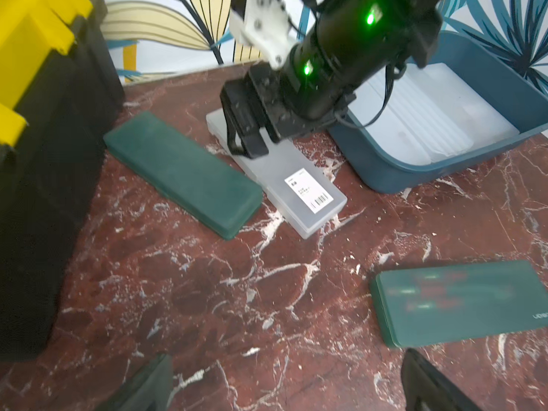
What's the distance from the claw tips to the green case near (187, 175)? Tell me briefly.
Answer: The distance separating the green case near (187, 175) from the fingertips is 24.8 cm.
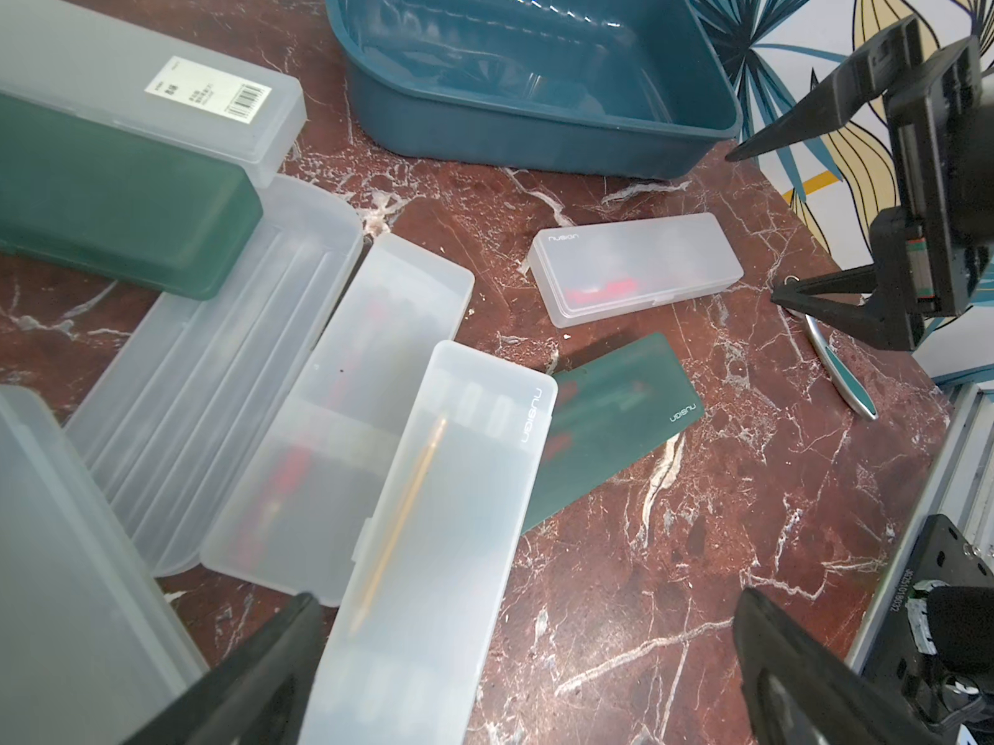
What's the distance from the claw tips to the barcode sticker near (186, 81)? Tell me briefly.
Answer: The distance separating the barcode sticker near (186, 81) from the fingertips is 32.3 cm.
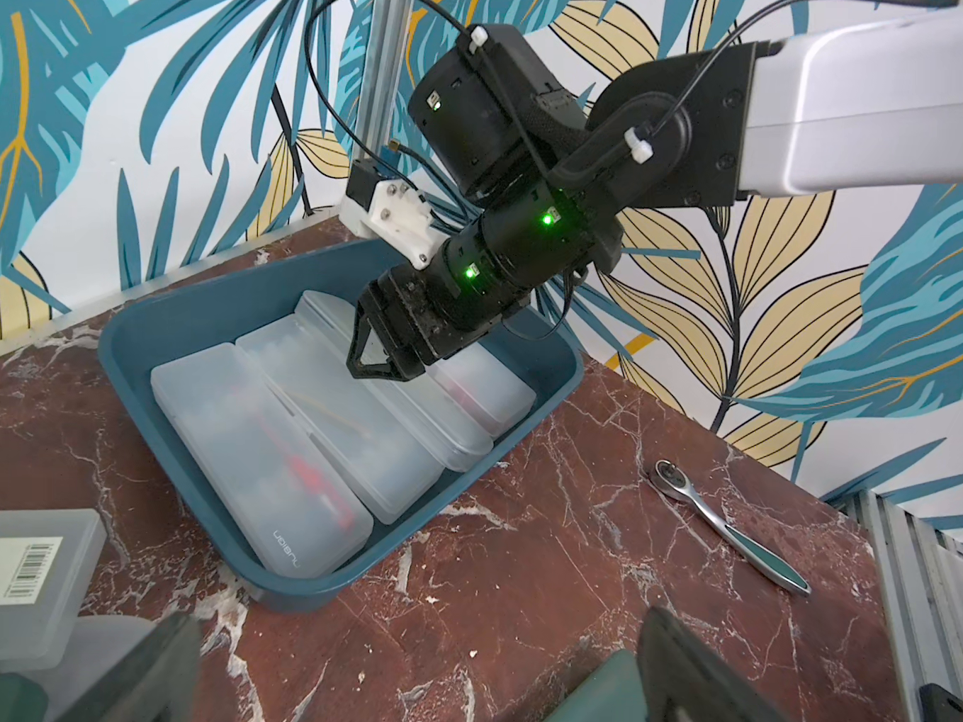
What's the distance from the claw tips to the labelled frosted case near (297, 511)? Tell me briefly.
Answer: The distance separating the labelled frosted case near (297, 511) from the fingertips is 24.4 cm.
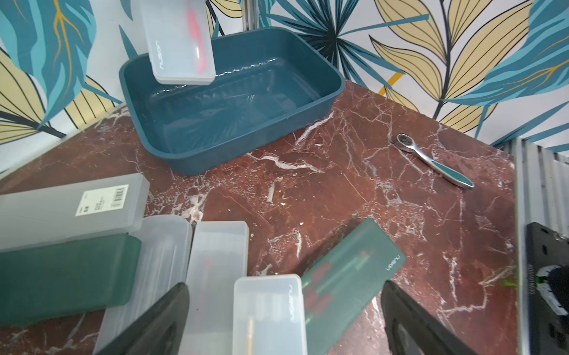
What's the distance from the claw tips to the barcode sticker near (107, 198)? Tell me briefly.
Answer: The distance separating the barcode sticker near (107, 198) from the fingertips is 27.6 cm.
